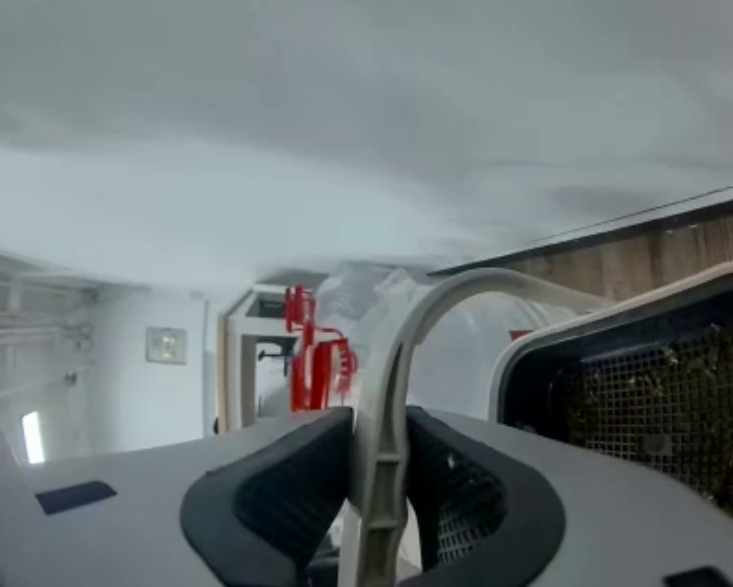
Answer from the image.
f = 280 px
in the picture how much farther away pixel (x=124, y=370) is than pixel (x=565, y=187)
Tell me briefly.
About 243.9 cm.
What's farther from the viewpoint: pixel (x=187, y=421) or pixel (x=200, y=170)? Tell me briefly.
Probably pixel (x=187, y=421).
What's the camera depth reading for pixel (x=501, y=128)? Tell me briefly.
Roughly 18.5 cm.
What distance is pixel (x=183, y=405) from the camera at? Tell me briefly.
292.3 cm, roughly.
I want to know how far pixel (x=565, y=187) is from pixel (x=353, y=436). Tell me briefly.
It comes to 32.2 cm.
